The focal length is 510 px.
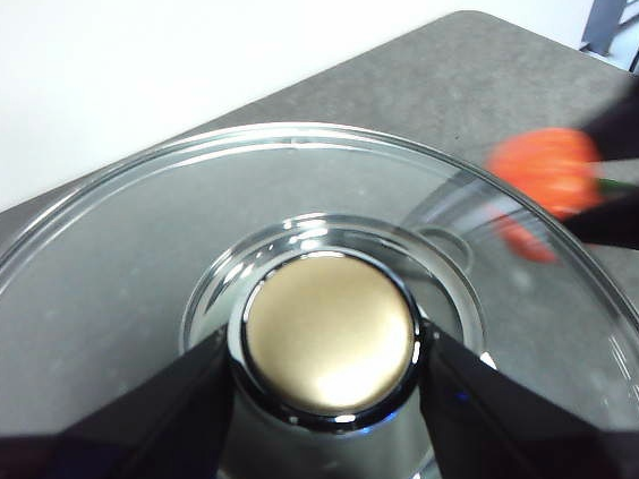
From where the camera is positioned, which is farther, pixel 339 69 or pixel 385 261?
pixel 339 69

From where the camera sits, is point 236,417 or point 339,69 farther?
point 339,69

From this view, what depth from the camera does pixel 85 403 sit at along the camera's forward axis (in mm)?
480

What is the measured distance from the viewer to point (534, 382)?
47.3 centimetres

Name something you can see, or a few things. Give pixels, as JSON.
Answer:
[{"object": "domed glass lid", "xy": [114, 242]}]

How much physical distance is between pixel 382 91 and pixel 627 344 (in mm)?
775

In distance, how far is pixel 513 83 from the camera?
2.915 feet

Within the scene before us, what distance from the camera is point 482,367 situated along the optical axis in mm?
102

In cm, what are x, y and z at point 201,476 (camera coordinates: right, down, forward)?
(-2.3, 4.6, 10.0)

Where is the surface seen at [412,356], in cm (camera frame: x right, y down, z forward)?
(1.9, 2.4, 10.6)

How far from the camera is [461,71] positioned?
92.2 cm

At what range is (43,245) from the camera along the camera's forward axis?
0.643 feet

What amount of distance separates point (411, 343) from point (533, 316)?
1.299 ft

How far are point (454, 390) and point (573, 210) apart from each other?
18.2cm

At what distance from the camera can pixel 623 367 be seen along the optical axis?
0.17 m

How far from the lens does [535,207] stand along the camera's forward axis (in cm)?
21.5

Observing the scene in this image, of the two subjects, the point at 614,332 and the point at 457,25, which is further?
the point at 457,25

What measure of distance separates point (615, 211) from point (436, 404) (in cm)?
17.1
